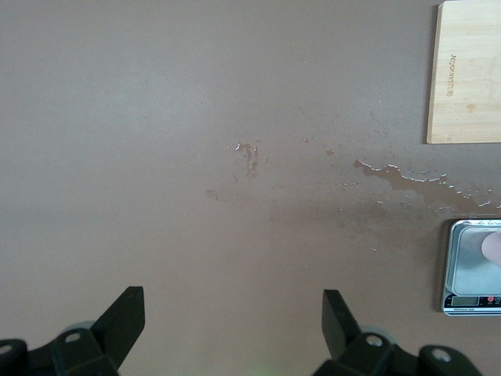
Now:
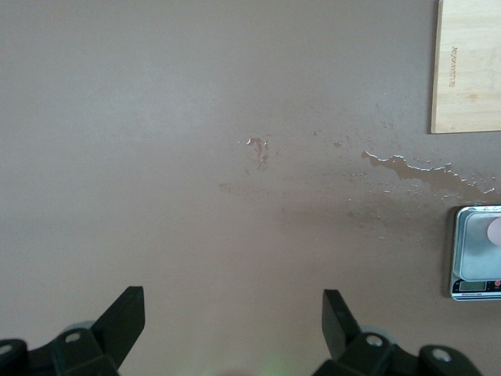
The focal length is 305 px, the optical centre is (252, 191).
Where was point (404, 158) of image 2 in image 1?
[398, 168]
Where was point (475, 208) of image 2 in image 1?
[470, 222]
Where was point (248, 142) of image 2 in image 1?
[237, 147]
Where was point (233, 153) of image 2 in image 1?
[221, 159]
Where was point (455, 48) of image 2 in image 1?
[453, 56]
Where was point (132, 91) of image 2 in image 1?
[118, 92]
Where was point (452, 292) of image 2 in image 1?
[443, 307]
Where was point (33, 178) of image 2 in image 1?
[14, 180]
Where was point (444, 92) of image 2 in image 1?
[441, 102]
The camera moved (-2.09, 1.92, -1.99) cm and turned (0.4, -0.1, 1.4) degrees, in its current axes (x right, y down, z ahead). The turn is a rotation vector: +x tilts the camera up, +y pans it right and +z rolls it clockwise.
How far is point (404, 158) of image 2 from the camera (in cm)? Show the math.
Match in image 1: (398, 168)
Lens distortion: small
Corrected for the turn = (398, 168) rotated by (-0.4, 0.1, -1.4) degrees = (398, 167)
Parallax in y = 167 - 158 = 9 px, too small to triangulate
Depth ~ 59.7 cm
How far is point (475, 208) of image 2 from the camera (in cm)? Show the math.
Match in image 1: (470, 222)
Lens distortion: small
Corrected for the turn = (470, 222) rotated by (-0.4, 0.1, -1.4) degrees = (472, 219)
Parallax in y = 219 - 208 = 11 px
Pixels from centre = 219 - 191 = 28 px
Depth = (focal length * move down - pixels from centre * move ahead) / parallax = (305 * 1.92 - 28 * (-1.99)) / 11 = (585.6 - (-55.72)) / 11 = 641.32 / 11 = 58.3 cm
